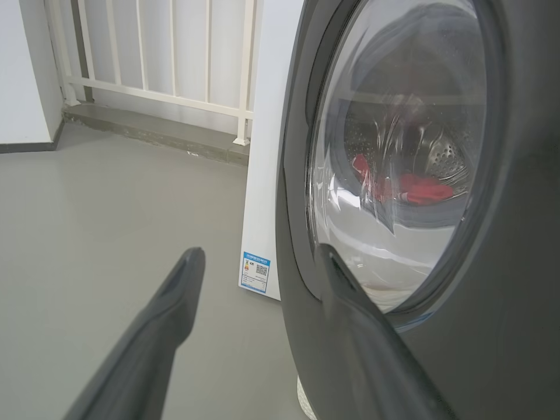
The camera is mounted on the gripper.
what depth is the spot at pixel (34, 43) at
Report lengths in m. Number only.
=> 1.042
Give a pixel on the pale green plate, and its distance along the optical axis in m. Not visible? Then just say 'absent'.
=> absent
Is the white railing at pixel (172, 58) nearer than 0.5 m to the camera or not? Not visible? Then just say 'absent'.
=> No
